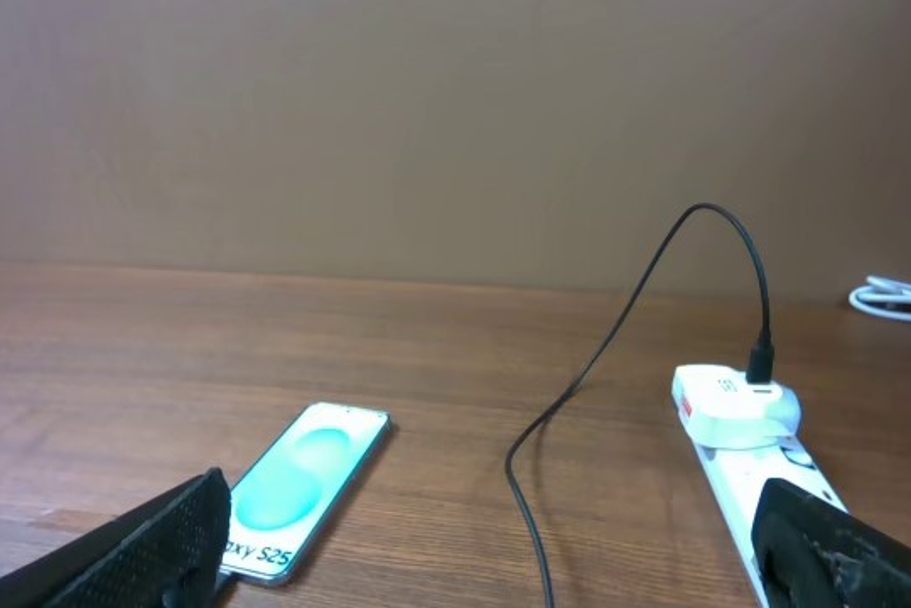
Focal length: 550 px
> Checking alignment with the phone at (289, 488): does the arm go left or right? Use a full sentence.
The lateral correction needed for the phone at (289, 488) is to the left.
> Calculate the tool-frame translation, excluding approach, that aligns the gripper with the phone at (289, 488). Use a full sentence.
The gripper should go 12.8 cm to the left and 17.6 cm down.
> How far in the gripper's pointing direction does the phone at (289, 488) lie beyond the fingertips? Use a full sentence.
The approach depth from the fingertips to the phone at (289, 488) is about 18.9 cm.
